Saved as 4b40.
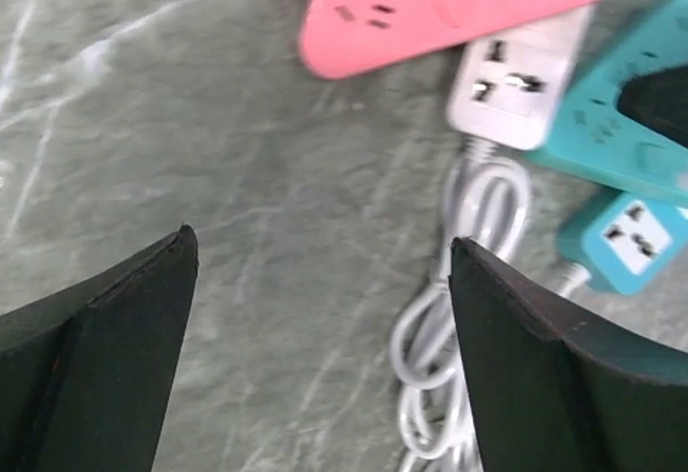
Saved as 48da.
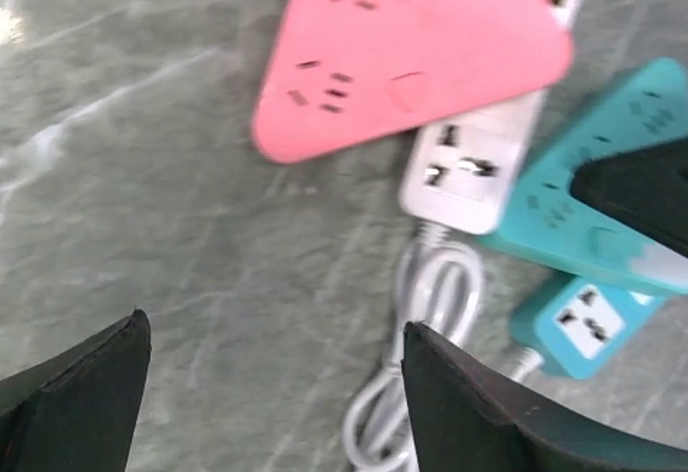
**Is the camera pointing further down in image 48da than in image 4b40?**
No.

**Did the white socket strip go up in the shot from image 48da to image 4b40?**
Yes.

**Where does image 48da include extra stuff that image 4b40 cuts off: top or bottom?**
Top.

